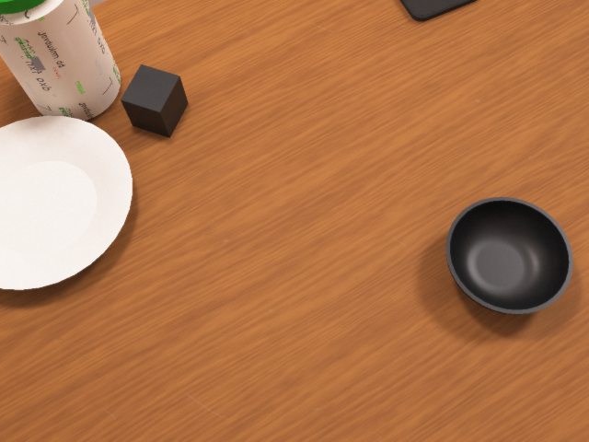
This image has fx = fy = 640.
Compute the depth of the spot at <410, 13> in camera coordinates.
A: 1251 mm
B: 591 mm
B
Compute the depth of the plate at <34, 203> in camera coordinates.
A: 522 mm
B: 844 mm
A
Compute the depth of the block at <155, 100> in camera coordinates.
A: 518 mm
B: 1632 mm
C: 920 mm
A
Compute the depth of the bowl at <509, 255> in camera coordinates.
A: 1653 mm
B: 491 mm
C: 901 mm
B
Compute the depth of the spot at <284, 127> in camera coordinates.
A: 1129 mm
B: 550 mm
B
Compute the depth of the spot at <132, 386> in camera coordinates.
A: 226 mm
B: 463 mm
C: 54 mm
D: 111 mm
B
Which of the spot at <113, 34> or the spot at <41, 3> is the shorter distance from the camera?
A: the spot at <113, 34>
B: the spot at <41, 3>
B
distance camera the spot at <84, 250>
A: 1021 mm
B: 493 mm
B
